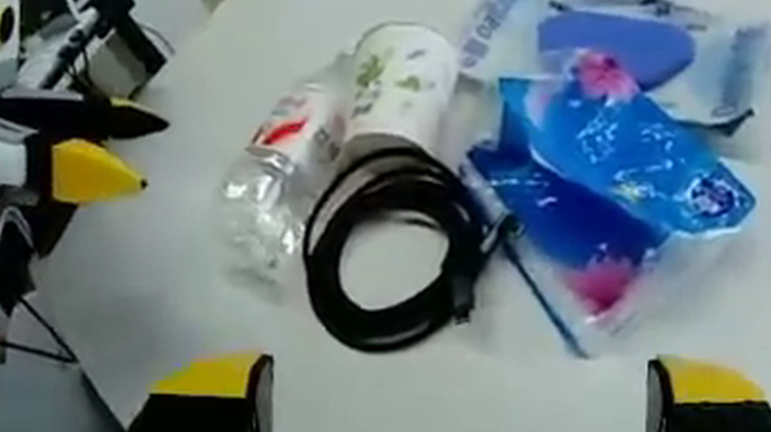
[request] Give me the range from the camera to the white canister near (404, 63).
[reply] Roughly 27.2 centimeters
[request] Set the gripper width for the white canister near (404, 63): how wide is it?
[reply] Roughly 6.0 centimeters
